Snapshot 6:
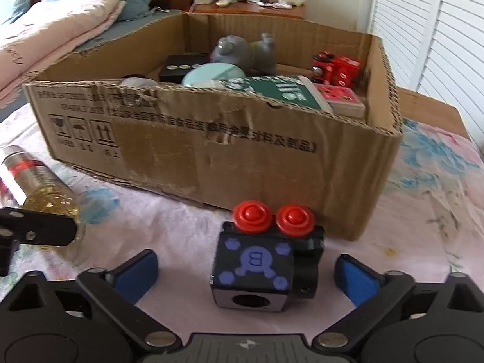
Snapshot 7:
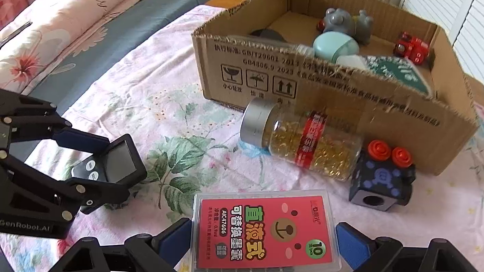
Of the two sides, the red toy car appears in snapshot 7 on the right.
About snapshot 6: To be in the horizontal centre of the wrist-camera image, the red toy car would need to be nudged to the left.
